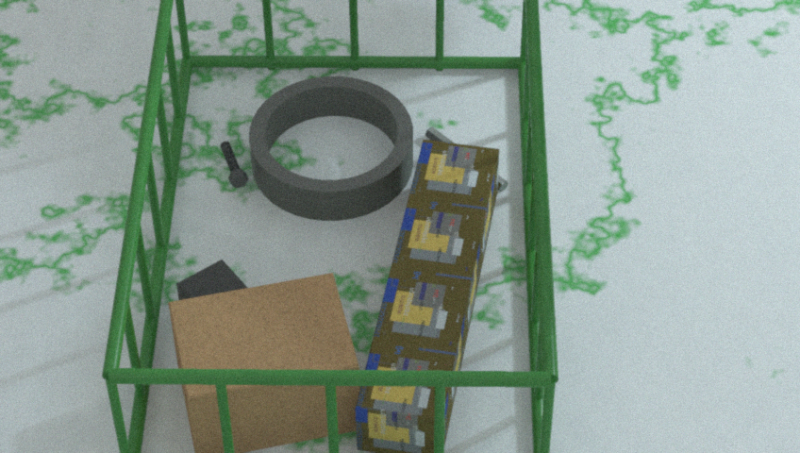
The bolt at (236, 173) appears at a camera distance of one hundred seven centimetres.
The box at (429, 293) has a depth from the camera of ninety-seven centimetres.
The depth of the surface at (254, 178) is one hundred eight centimetres.
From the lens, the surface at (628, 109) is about one hundred twelve centimetres away.
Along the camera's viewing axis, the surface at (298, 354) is ninety-two centimetres out.
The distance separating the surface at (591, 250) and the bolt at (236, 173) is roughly twenty-one centimetres.
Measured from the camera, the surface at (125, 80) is one hundred fourteen centimetres away.
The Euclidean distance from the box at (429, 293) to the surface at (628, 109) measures twenty-two centimetres.
